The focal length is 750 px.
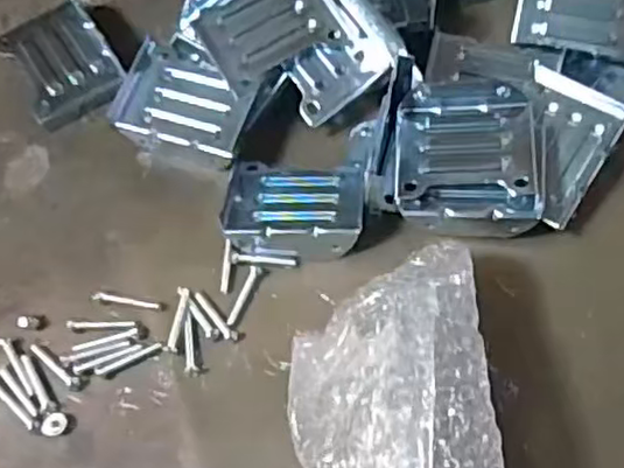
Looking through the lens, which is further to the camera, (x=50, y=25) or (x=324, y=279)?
(x=50, y=25)

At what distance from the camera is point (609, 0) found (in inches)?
13.43

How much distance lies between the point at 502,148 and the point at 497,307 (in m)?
0.07

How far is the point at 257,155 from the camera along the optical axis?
1.143 ft

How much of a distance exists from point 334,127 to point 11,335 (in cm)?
16.5

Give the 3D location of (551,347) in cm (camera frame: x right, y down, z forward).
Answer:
(9.8, 4.6, 29.5)

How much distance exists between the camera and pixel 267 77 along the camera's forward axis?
0.34 metres

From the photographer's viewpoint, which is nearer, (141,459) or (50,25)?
(141,459)

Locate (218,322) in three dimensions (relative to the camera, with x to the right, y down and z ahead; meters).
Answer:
(-0.037, 0.037, 0.318)

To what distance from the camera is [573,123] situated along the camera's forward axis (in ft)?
1.03

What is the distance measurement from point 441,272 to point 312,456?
0.263ft

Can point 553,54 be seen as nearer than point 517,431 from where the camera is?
No

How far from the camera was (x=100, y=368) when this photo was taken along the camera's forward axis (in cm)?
31.6

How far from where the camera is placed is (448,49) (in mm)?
350

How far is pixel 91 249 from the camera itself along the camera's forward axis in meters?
0.34

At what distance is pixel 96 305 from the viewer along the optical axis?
329 millimetres

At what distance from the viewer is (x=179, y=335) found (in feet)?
1.04

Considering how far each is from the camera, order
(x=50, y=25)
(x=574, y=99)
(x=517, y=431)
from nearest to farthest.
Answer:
(x=517, y=431)
(x=574, y=99)
(x=50, y=25)

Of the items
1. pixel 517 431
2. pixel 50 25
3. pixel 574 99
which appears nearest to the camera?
pixel 517 431

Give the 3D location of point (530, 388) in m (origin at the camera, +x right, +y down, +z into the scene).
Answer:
(0.087, 0.062, 0.290)

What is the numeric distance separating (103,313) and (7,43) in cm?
14.7

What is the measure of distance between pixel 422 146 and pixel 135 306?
0.14m

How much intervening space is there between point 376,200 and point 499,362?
85 millimetres
